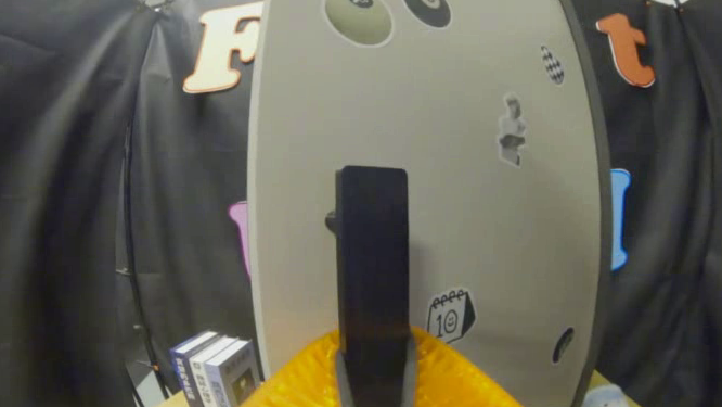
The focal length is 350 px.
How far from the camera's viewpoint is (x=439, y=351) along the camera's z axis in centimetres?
11.7

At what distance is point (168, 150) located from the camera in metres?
0.563

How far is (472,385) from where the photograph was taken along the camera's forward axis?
0.093 m

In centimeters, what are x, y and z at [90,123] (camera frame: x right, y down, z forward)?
(-48.0, -15.4, 47.6)

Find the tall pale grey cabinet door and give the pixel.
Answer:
[430, 145]

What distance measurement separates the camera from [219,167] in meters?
0.568

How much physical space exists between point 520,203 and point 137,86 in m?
0.693

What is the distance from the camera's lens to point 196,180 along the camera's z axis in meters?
0.567

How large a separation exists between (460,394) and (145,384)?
0.712 m

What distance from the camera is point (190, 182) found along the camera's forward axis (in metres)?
0.566

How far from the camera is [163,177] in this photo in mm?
563

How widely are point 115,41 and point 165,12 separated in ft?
0.492

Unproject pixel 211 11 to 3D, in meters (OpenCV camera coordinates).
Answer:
(-0.294, -0.415, 0.543)

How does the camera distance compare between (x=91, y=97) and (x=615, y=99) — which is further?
(x=615, y=99)

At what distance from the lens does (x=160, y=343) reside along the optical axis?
0.551 metres

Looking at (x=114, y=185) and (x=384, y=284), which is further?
(x=114, y=185)

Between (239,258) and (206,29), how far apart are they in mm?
482
